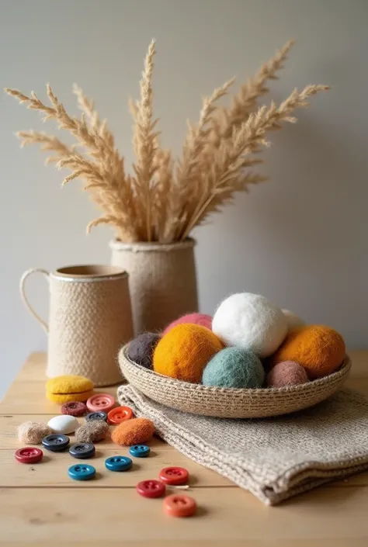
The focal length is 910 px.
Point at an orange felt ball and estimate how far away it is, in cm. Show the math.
Position in the image: (312, 350)
Opposite edges: (278, 349), (345, 350)
Size in the image = √((345 - 278)² + (350 - 349)²) = 67 px
Physical size ≈ 7.3 cm
Depth = focal length × physical size / size in the image = 910 × 7.3 / 67 = 99.1 cm
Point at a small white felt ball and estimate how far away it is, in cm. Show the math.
Position in the image: (250, 323)
Opposite edges: (216, 311), (285, 336)
Size in the image = √((285 - 216)² + (336 - 311)²) = 73 px
Physical size ≈ 8.0 cm
Depth = focal length × physical size / size in the image = 910 × 8.0 / 73 = 99.7 cm
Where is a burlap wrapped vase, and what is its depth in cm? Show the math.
Position in the image: (158, 281)
Opposite edges: (147, 243), (170, 322)
Size in the image = √((170 - 147)² + (322 - 243)²) = 82 px
Physical size ≈ 10.9 cm
Depth = focal length × physical size / size in the image = 910 × 10.9 / 82 = 121.0 cm
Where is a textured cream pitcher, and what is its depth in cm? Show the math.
Position in the image: (85, 320)
Opposite edges: (79, 267), (95, 385)
Size in the image = √((95 - 79)² + (385 - 267)²) = 119 px
Physical size ≈ 14.7 cm
Depth = focal length × physical size / size in the image = 910 × 14.7 / 119 = 112.4 cm
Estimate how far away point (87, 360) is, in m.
1.132
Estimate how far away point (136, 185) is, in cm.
116.7
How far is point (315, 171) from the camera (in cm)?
132.1
